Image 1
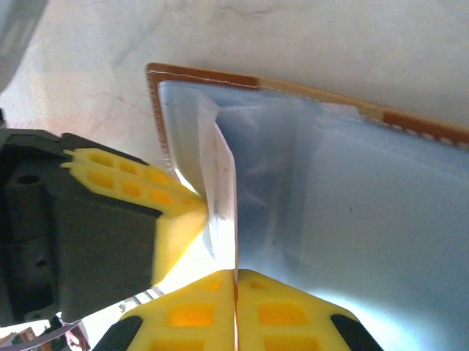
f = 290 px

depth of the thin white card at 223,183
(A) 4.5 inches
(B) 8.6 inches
(A) 4.5 inches
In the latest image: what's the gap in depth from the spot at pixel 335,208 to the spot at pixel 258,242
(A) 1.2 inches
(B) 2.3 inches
(A) 1.2 inches
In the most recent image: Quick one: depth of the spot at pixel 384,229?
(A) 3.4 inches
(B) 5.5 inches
(A) 3.4 inches
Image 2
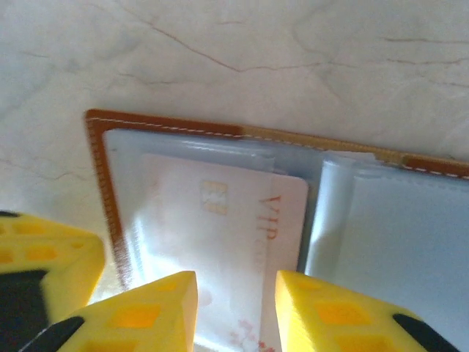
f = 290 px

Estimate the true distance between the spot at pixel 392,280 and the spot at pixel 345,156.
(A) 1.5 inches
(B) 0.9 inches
(A) 1.5 inches
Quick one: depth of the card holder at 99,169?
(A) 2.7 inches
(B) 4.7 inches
(B) 4.7 inches
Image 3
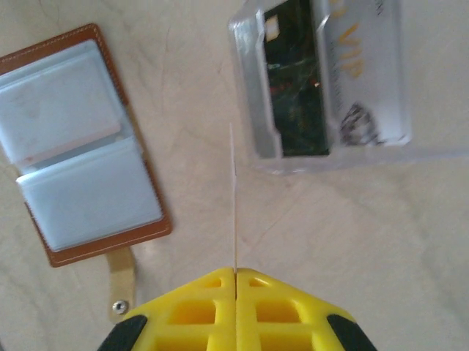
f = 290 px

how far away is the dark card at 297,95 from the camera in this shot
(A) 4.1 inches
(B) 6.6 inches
(B) 6.6 inches
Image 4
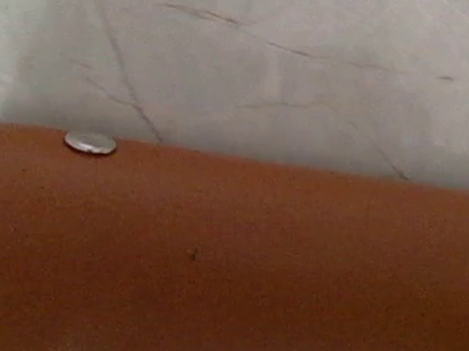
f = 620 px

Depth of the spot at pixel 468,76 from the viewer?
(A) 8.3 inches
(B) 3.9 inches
(B) 3.9 inches
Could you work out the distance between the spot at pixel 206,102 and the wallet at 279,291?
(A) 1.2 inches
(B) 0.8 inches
(A) 1.2 inches
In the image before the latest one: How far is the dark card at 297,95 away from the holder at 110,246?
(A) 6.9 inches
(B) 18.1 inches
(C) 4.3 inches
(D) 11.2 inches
(A) 6.9 inches
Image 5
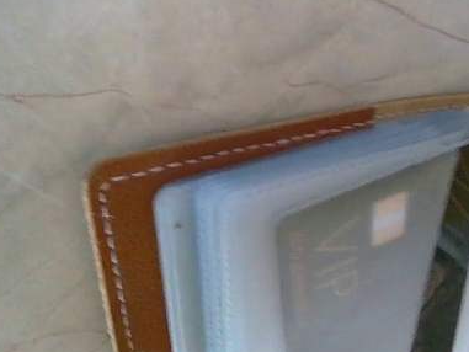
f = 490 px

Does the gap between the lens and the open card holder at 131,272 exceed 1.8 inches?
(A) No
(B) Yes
(B) Yes
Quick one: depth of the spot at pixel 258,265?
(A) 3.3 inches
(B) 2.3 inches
(A) 3.3 inches
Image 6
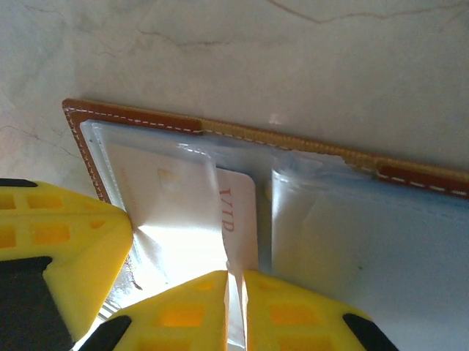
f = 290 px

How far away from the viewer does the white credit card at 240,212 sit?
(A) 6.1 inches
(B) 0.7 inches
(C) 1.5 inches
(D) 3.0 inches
(D) 3.0 inches
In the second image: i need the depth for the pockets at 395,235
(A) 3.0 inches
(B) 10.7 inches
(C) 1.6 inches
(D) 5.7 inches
(A) 3.0 inches
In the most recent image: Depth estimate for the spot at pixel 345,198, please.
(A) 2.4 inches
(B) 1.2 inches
(A) 2.4 inches
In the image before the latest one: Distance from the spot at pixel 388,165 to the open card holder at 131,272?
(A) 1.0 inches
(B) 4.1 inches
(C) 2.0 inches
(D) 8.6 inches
(C) 2.0 inches
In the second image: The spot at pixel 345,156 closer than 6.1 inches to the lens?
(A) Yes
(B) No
(A) Yes
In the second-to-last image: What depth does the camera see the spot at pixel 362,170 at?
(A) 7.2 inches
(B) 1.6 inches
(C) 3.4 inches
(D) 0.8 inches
(C) 3.4 inches
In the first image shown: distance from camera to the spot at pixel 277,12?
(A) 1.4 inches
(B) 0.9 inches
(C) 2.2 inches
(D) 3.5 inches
(D) 3.5 inches
